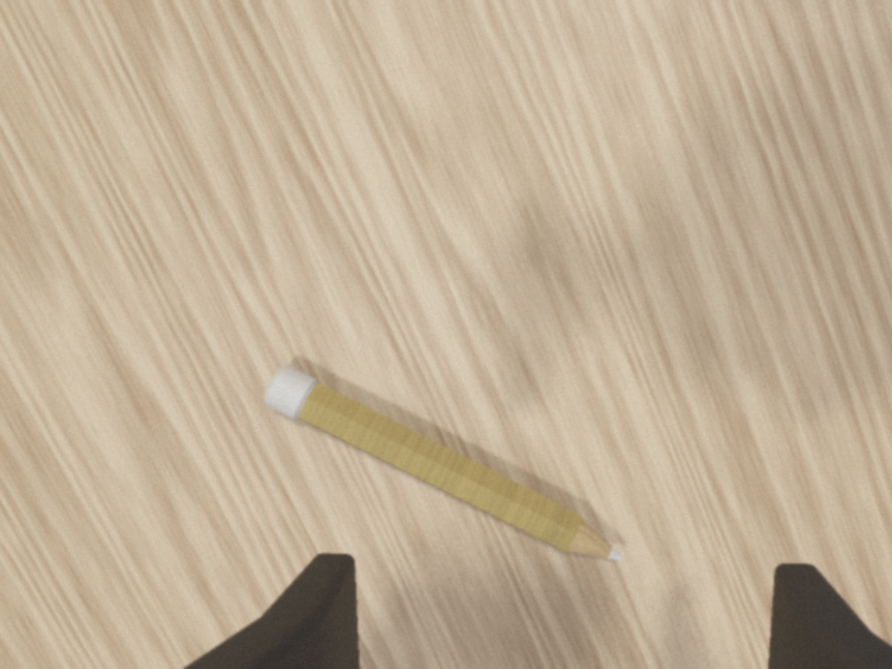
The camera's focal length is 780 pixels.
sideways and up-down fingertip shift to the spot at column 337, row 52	2.0 inches left, 3.7 inches up.
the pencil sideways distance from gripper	1.2 inches left.
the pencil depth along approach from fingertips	2.7 inches.
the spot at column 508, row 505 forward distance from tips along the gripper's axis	2.7 inches.
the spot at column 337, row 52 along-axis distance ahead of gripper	3.0 inches.
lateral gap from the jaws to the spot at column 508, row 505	0.5 inches left.
